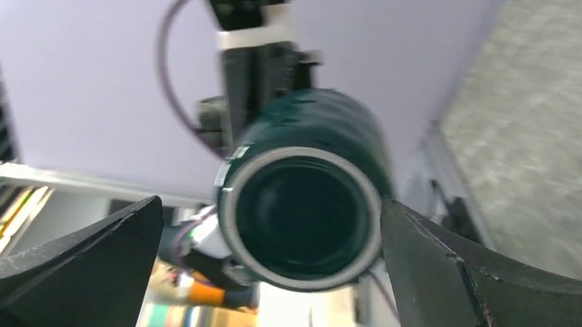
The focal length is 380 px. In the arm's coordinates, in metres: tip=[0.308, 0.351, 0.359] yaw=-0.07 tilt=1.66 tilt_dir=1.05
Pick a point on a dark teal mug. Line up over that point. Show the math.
Dark teal mug: pixel (302, 185)
Where the gripper would land: (369, 222)
Offset right in the image ≈ 0.005 m, after correcting for the viewing angle (in raw pixels, the point is left of the landing spot)
Offset up in the image ≈ 0.012 m
Image right, in the arm's axes = (cos(yaw), sin(yaw)) = (cos(-0.07), sin(-0.07)) = (0.998, -0.070)
Image up, in the arm's axes = (-sin(yaw), cos(yaw)) = (0.070, 0.998)
Move = offset right × image right + offset up × image up = 0.005 × (0.998, -0.070) + 0.012 × (0.070, 0.998) = (0.006, 0.012) m
Target = tip + move = (0.308, 0.351) + (0.006, 0.012) = (0.314, 0.363) m
Length of the move = √(0.006² + 0.012²) = 0.013 m
Lined up already (within 0.02 m)? 0.013 < 0.02, so yes
